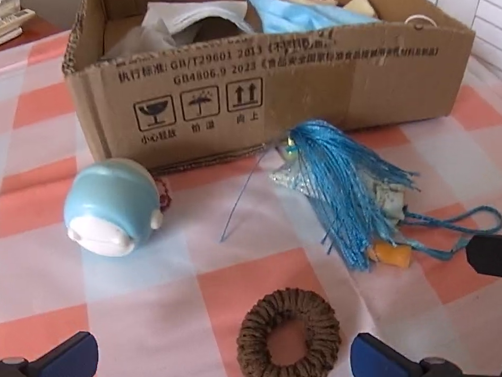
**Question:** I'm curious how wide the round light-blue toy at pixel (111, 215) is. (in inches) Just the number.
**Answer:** 1.8

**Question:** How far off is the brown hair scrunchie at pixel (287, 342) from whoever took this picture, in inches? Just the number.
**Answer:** 6.6

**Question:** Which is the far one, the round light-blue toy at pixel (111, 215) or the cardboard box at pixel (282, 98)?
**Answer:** cardboard box

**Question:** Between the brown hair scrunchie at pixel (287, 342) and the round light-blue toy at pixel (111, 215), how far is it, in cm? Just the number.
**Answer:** 9.5

